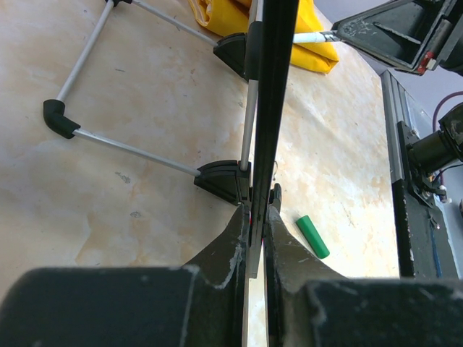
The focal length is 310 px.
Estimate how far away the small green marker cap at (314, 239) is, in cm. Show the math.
Physical span ≈ 4.1 cm
Endpoints: (301, 217), (325, 257)
Span in the image = √((325 - 301)² + (257 - 217)²) = 47 px
Depth = focal length × physical span / span in the image = 310 × 4.1 / 47 = 27.0 cm
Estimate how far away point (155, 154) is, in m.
0.22
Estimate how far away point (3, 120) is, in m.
0.17
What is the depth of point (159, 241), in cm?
19.1
